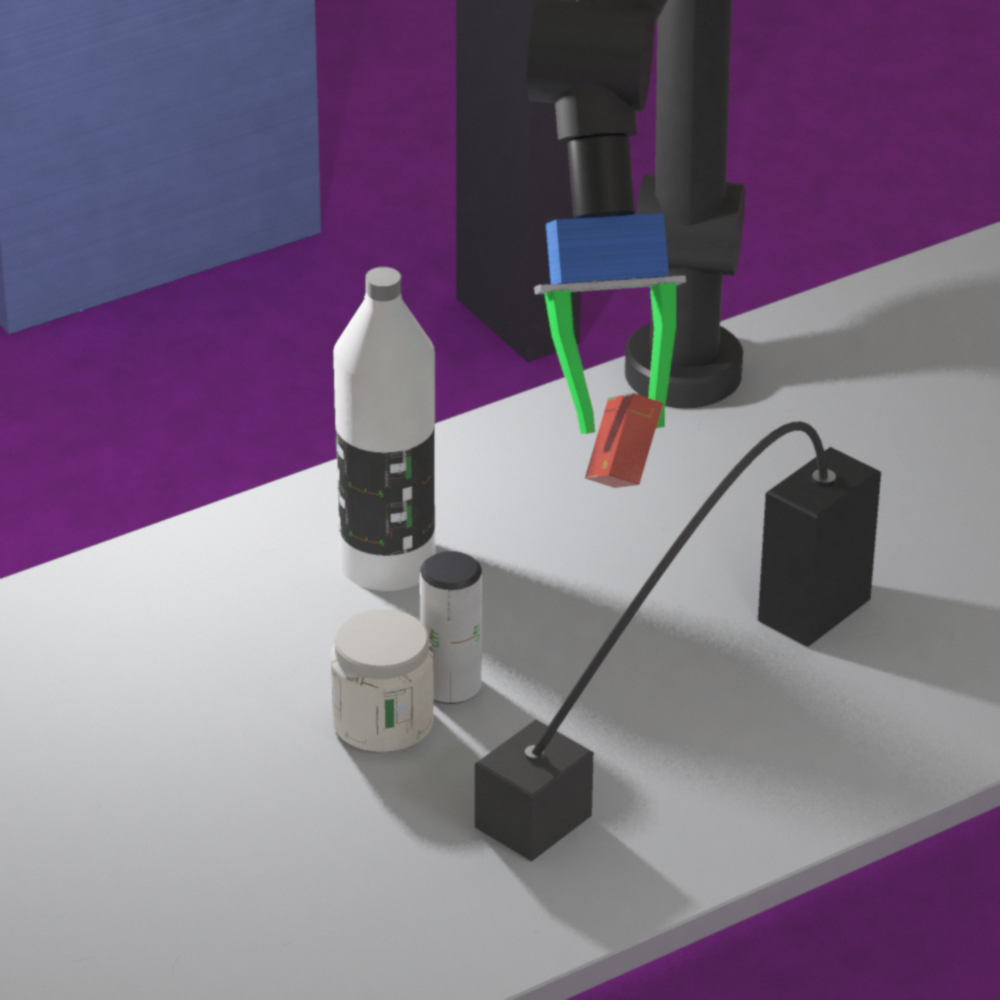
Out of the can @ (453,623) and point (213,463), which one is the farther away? point (213,463)
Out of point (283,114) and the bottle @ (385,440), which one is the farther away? point (283,114)
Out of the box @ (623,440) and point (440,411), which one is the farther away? point (440,411)
